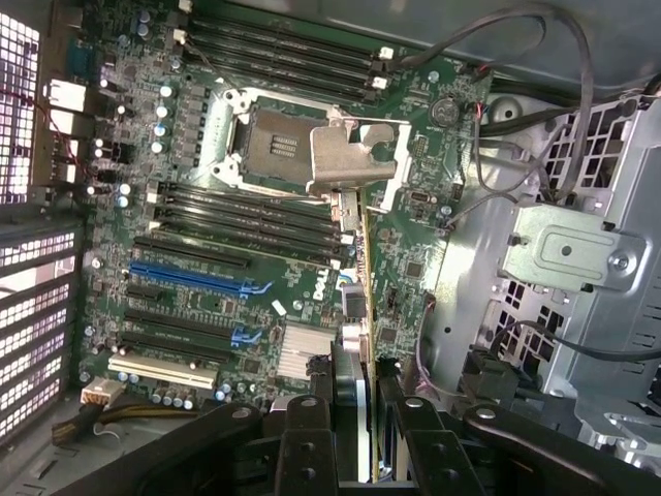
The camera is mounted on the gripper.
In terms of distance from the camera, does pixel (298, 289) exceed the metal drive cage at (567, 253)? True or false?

true

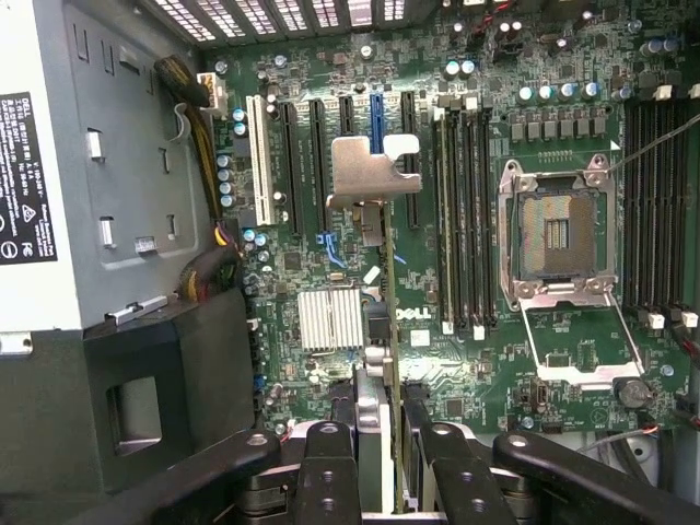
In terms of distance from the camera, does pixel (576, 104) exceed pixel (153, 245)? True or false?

true

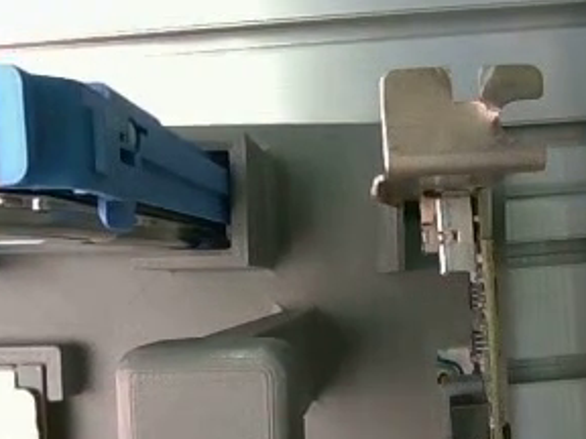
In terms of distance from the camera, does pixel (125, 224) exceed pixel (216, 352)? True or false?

true

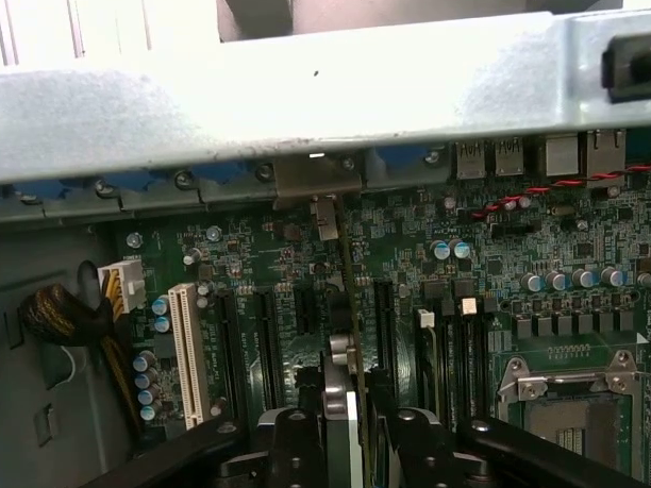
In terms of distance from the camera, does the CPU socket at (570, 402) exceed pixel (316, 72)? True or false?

true

